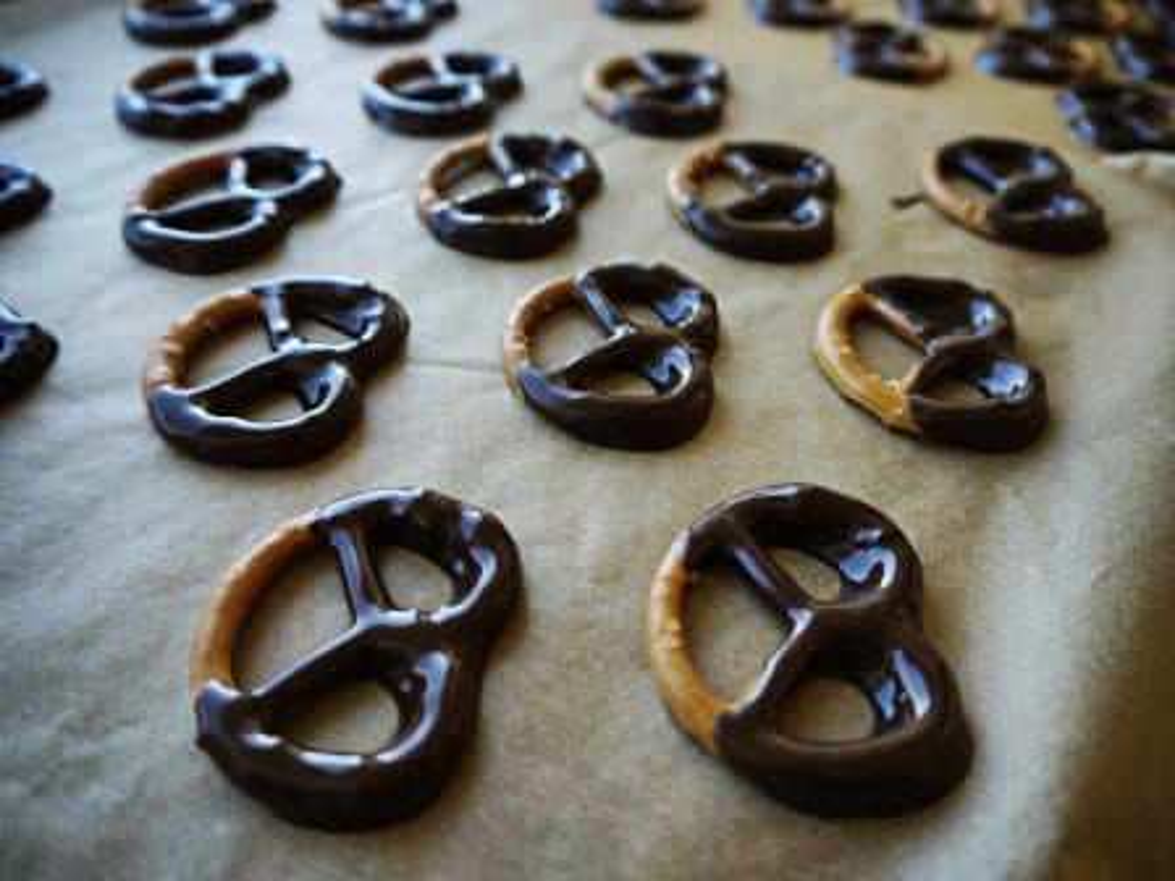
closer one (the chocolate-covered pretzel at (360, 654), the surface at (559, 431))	chocolate-covered pretzel at (360, 654)
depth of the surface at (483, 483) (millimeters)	223
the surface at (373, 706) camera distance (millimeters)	189
